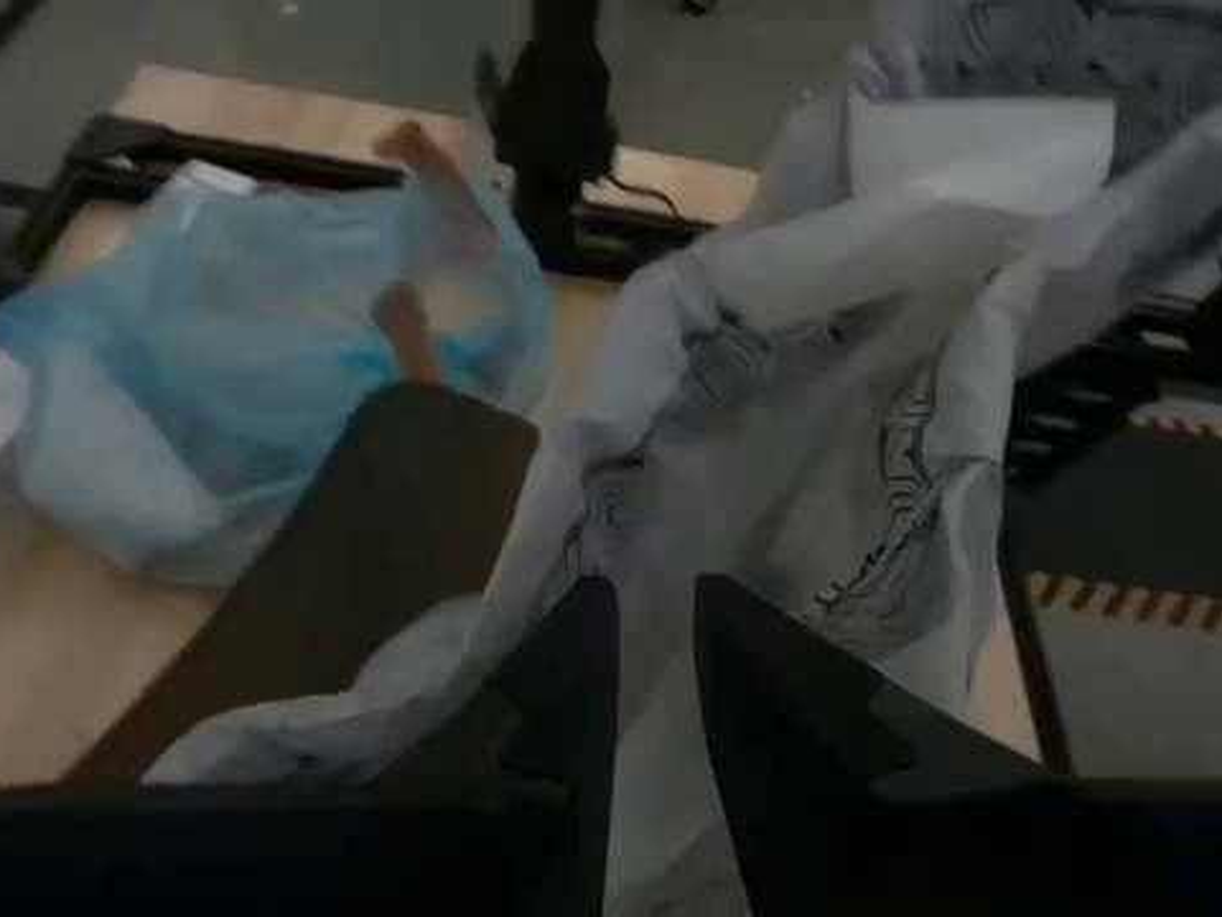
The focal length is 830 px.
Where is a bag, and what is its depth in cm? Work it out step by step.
Pixel: (207, 352)
Endpoints: (22, 482), (502, 204)
Size in the image = √((502 - 22)² + (482 - 204)²) = 555 px
Actual size ≈ 30.3 cm
Depth = focal length · actual size / size in the image = 830 · 30.3 / 555 = 45.3 cm
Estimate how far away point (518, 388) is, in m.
0.548
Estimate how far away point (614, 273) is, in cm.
67.3
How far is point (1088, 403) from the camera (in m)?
0.749
